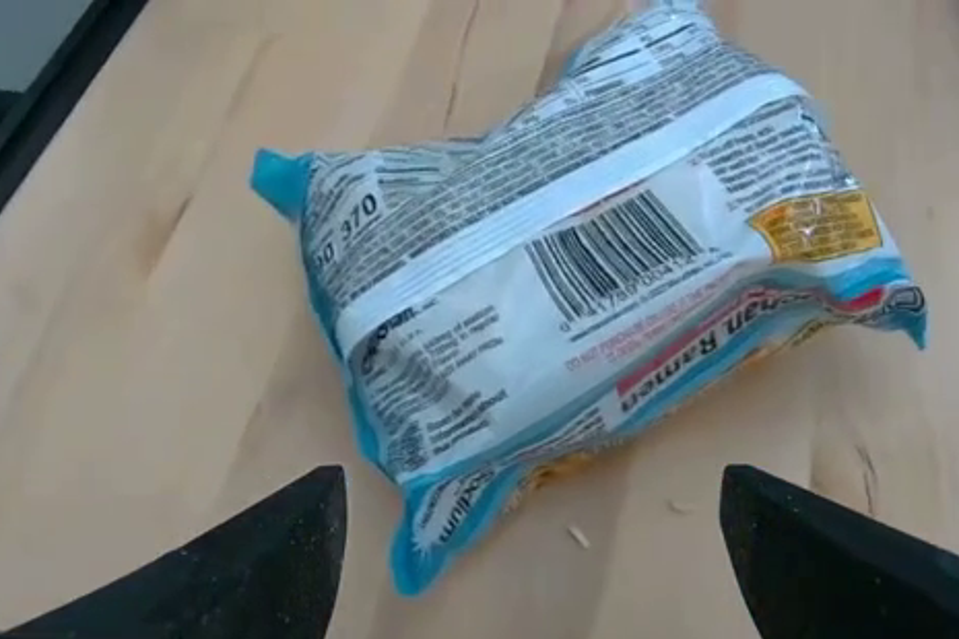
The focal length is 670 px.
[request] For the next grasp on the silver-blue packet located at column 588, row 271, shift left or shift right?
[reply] Right
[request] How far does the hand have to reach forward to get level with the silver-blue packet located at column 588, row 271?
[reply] 37 millimeters
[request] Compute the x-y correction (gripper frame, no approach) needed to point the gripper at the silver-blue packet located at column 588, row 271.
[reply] Right 11 millimeters / up 28 millimeters
